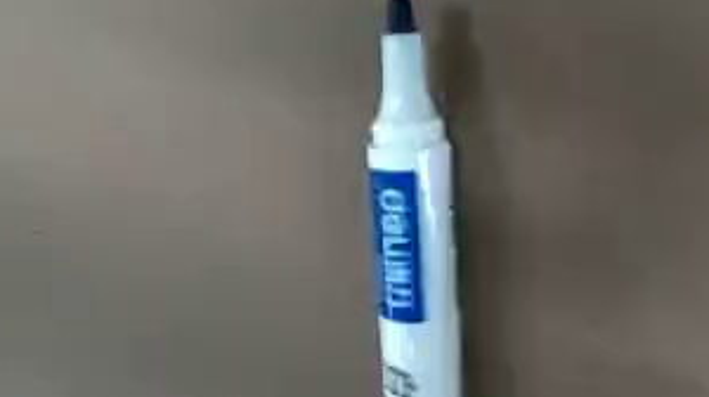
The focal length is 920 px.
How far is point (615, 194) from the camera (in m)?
0.163
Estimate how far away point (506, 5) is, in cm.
16.0
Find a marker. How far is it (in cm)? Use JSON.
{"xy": [417, 313], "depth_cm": 16.5}
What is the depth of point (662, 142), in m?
0.158
